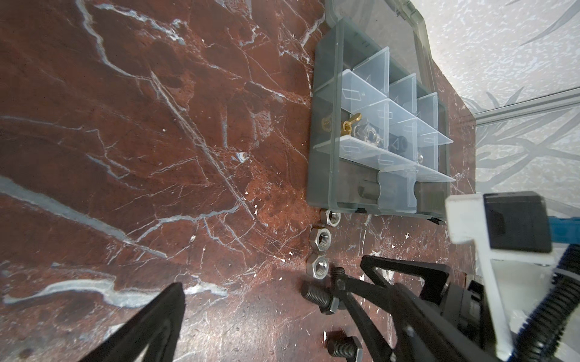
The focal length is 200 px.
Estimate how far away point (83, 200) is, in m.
0.132
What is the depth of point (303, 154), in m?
0.241
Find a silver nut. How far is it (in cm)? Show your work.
Pixel: (317, 263)
Edge pixels: (306, 262), (328, 270)
Size in pixels = √((328 - 306)² + (270 - 262)²) = 23 px
Actual size ≈ 2.8 cm
Depth = focal length · actual size / size in pixels = 200 · 2.8 / 23 = 24.3 cm
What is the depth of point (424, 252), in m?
0.403
